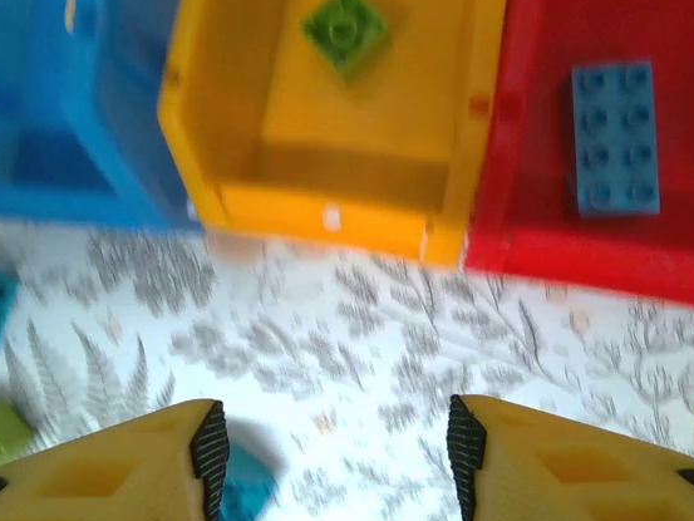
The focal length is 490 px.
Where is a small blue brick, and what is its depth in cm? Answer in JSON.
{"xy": [613, 94], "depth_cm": 20.3}
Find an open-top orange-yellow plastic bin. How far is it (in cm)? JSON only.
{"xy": [286, 148], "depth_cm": 25.3}
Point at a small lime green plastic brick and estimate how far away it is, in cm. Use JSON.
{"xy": [345, 29], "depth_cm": 22.9}
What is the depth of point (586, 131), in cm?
20.5
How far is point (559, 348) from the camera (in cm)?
22.4
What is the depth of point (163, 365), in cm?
26.5
